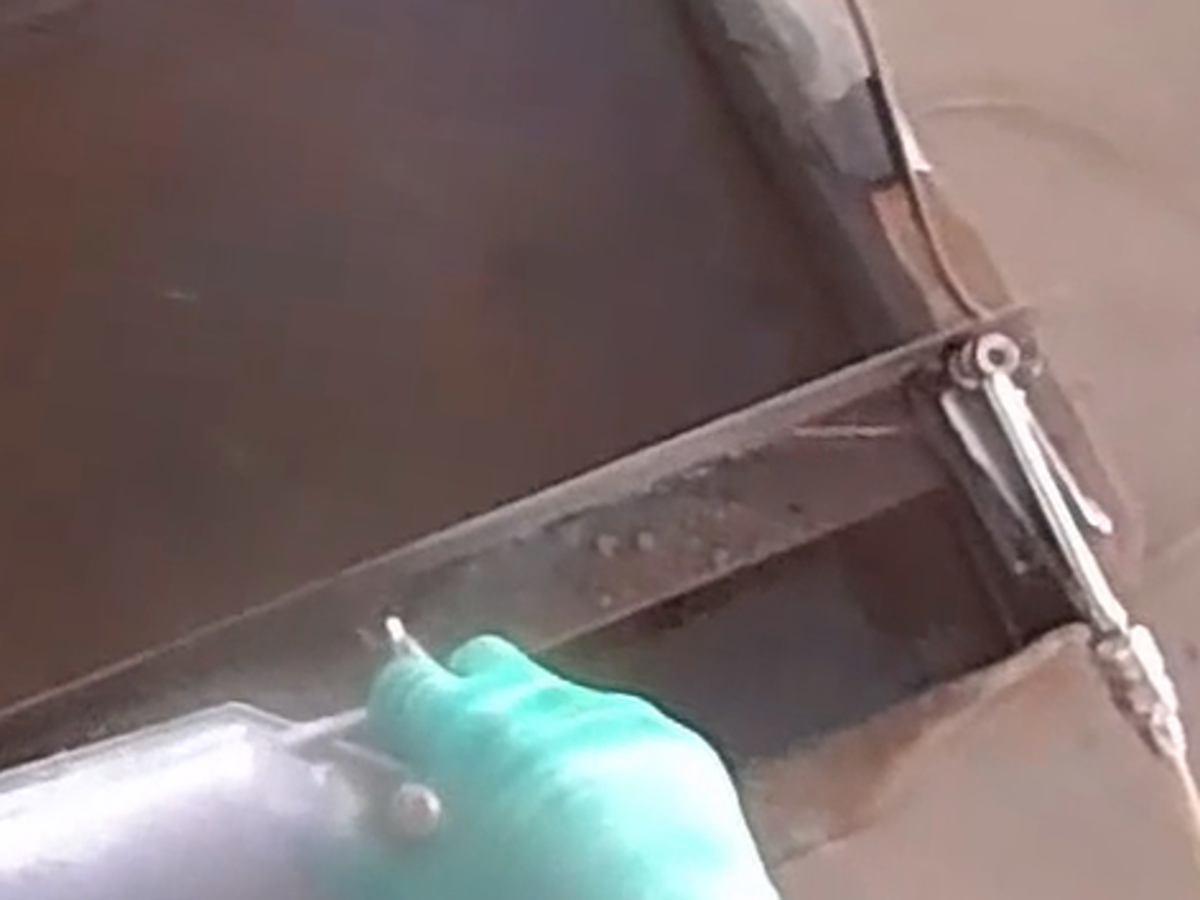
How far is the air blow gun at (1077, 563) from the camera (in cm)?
66.8
